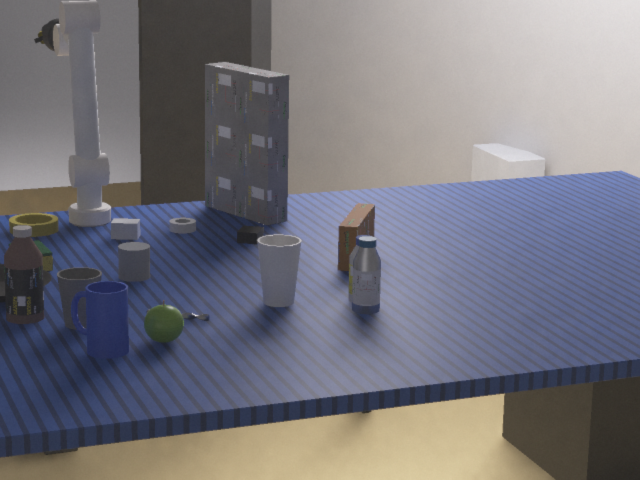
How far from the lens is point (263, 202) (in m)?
3.18

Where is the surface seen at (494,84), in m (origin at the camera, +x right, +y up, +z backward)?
(0.693, 0.618, -6.054)

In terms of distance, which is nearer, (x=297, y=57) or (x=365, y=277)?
(x=365, y=277)

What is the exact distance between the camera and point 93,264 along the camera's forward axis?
2882 mm

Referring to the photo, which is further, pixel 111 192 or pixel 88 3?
pixel 111 192

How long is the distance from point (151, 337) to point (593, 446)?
1.91 meters

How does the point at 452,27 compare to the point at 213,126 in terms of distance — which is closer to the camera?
the point at 213,126

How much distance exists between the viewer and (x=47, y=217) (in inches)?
123.35

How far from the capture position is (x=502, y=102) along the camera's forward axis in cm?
603.0

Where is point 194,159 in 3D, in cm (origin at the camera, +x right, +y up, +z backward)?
(-38.6, 24.8, -468.8)

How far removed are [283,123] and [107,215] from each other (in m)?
0.41

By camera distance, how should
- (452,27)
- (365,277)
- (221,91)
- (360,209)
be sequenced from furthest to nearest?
(452,27), (221,91), (360,209), (365,277)

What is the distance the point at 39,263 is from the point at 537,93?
3626 mm

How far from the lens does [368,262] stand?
2598 mm

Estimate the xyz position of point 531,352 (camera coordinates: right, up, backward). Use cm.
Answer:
(34.0, -18.1, -244.7)

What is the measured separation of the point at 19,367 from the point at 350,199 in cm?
123.0

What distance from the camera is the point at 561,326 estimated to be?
2.58 meters

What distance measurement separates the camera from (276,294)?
2.64 metres

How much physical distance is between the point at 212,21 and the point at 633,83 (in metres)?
1.68

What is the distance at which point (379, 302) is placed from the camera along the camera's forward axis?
2633 millimetres

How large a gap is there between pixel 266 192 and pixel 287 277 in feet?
1.82

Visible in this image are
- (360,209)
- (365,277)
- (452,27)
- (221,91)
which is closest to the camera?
(365,277)

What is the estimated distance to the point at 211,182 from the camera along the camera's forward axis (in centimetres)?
329.9
